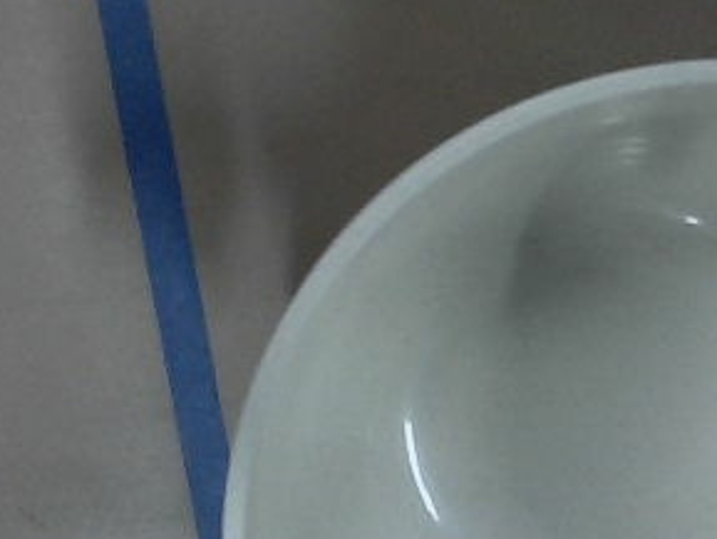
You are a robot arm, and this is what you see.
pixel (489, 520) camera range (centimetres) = 25.8
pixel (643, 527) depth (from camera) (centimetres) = 25.8
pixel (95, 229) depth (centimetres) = 23.6
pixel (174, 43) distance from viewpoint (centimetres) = 22.7
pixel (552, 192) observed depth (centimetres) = 24.0
